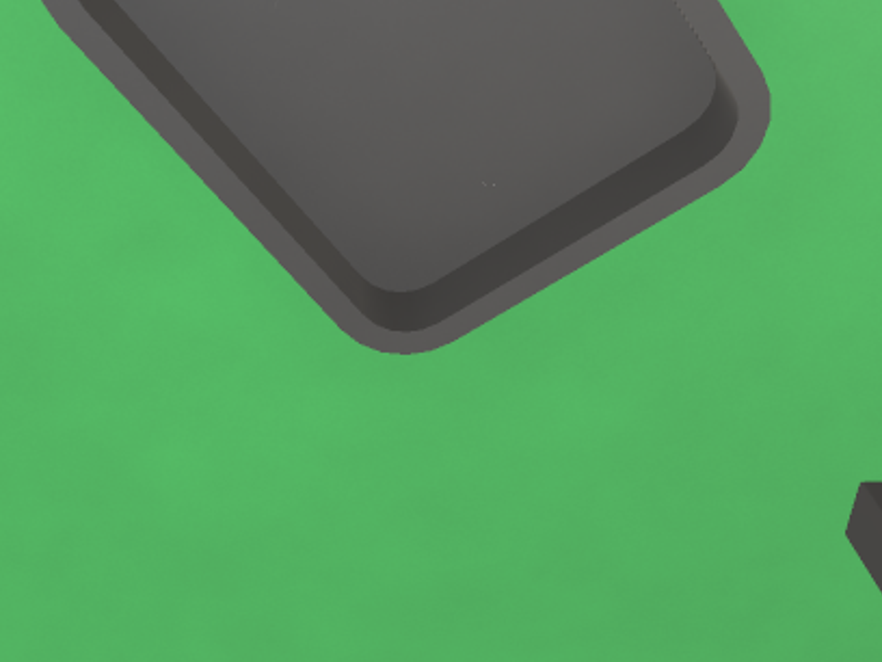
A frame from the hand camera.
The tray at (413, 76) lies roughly 11 cm from the fingertips.
